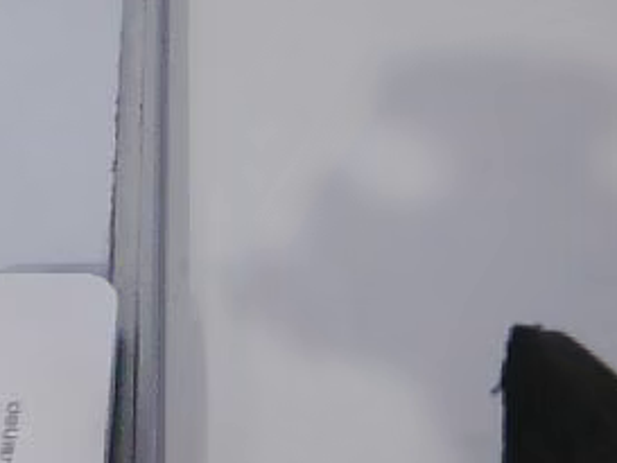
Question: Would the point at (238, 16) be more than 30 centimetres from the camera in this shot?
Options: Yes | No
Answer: Yes

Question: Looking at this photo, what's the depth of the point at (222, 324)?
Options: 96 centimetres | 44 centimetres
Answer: 44 centimetres

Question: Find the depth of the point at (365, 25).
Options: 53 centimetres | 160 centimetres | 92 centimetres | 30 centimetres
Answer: 53 centimetres

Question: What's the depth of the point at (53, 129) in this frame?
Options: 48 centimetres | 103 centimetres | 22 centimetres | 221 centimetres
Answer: 48 centimetres

